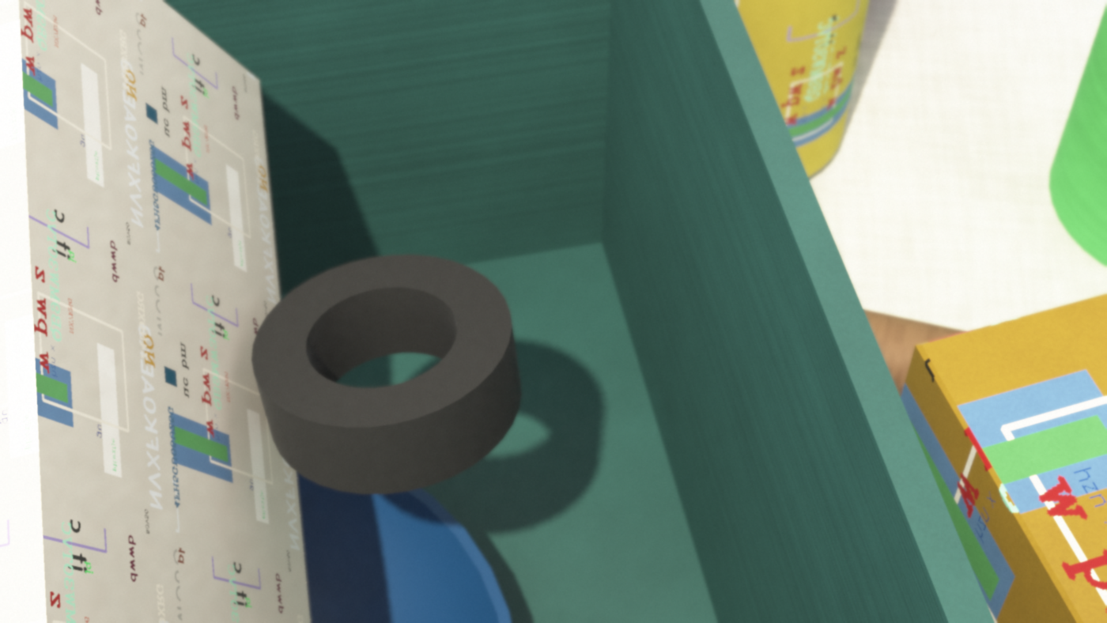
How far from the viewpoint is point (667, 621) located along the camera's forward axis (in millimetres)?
459

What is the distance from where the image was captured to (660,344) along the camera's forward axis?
1.553 feet

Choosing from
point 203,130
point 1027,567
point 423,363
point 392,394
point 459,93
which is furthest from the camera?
point 423,363

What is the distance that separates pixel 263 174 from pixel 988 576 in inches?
7.28

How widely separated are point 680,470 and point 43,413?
22.9cm

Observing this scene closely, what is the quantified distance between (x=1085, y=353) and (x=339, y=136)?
0.755 feet

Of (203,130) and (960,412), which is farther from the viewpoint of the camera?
(203,130)

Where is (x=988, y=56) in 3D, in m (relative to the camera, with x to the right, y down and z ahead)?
(0.155, -0.091, 0.602)

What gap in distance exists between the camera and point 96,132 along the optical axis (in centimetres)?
32.2

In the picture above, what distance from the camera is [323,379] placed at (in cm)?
34.5

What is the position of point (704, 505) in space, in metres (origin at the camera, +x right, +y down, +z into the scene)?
(0.040, 0.052, 0.449)

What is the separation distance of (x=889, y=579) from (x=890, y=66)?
33.3 cm

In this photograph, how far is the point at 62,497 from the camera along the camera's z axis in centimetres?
28.3

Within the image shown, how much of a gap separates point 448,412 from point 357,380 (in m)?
0.177

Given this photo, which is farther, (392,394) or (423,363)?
(423,363)

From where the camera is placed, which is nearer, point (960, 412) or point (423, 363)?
point (960, 412)

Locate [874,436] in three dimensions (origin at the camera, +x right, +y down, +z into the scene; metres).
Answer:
(0.056, 0.022, 0.295)

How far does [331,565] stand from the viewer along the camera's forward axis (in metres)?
0.456

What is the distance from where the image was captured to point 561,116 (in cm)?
49.5

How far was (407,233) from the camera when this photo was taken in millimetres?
520

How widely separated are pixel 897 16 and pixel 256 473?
351 mm

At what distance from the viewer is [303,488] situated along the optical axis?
45.7 centimetres

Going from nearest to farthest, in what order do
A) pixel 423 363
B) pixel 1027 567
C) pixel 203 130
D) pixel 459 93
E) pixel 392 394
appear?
1. pixel 1027 567
2. pixel 392 394
3. pixel 203 130
4. pixel 459 93
5. pixel 423 363
